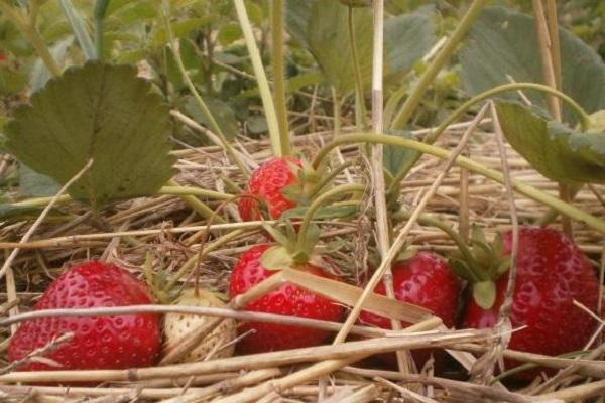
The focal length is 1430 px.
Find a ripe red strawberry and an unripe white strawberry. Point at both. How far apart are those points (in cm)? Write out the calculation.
Ripe red strawberry: pixel (93, 329), depth ≈ 34.5 cm
Unripe white strawberry: pixel (195, 322), depth ≈ 35.4 cm
Gap in the image plane ≈ 2.4 cm
Depth gap = 35.4 − 34.5 = 0.9 cm
Distance = √(gap in the image plane² + depth gap²) = √(2.4² + 0.9²) = 2.6 cm
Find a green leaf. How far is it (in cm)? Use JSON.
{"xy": [97, 134], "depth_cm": 37.6}
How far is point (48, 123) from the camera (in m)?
0.38
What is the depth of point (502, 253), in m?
0.37
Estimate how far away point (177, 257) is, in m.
0.42
